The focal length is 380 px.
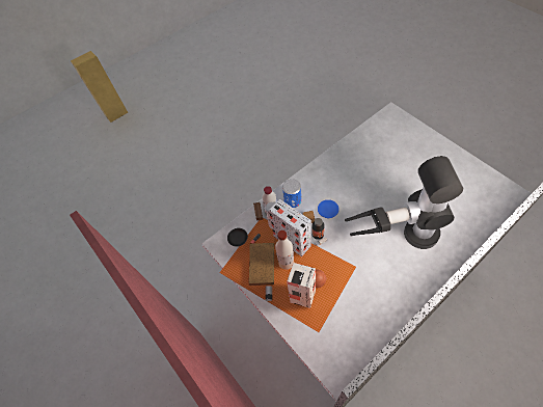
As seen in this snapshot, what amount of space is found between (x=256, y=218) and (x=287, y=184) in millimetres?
187

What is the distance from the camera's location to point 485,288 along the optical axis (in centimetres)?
212.8

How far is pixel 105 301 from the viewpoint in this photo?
231.3cm

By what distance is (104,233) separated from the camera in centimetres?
257.3

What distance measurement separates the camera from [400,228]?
1497mm

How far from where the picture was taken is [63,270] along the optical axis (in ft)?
8.046

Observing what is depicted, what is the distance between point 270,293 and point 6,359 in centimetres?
175.3

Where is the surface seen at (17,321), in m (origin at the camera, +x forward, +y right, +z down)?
(2.301, -1.479, 0.690)

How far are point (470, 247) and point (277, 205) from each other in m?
0.759

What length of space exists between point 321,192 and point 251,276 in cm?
47.2

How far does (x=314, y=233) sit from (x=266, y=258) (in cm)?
20.7

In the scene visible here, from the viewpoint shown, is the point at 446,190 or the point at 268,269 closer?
the point at 446,190

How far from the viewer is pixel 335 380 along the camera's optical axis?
1227mm

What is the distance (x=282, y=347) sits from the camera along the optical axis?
2068 mm

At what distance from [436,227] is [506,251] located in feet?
4.103

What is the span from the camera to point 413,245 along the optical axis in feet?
4.729

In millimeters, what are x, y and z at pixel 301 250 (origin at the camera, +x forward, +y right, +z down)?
(1429, 115, 178)

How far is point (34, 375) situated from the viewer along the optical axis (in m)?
2.123

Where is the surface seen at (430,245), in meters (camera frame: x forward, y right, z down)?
(1.414, 0.601, 0.159)
